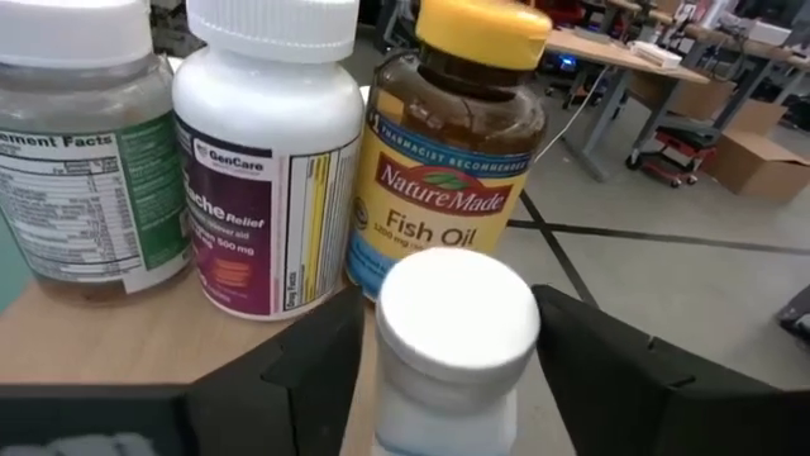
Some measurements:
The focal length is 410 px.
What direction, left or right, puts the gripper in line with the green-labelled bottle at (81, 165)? Left.
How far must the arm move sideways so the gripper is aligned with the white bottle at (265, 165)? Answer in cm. Left 5.7 centimeters.
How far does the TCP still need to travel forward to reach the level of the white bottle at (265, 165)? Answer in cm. 3.8 centimeters.
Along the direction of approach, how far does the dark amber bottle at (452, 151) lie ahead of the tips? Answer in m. 0.052 meters.
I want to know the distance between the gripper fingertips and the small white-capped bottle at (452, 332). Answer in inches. 0.9 inches.
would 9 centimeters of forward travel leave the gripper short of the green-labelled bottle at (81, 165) No.
